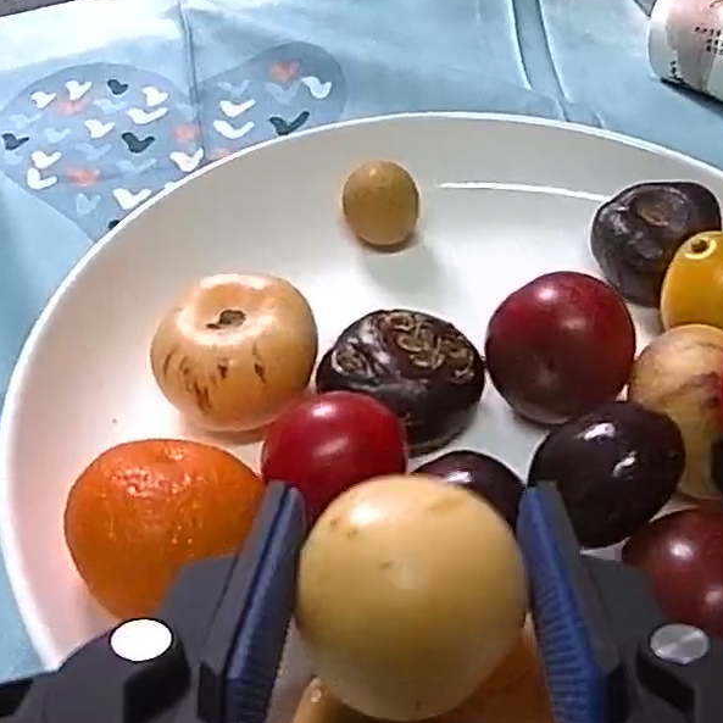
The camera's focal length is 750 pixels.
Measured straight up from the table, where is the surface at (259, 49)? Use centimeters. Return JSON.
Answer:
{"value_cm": 0.0}
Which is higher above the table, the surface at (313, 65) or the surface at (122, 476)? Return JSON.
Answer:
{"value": "surface at (122, 476)"}
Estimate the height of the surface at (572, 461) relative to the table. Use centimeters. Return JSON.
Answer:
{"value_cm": 3.7}
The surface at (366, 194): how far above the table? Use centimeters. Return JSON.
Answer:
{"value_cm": 1.6}
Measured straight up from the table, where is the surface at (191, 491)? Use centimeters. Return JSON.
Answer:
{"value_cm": 3.8}
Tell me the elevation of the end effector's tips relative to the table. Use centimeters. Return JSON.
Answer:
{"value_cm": 4.5}
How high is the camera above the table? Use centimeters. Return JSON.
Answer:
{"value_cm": 16.1}
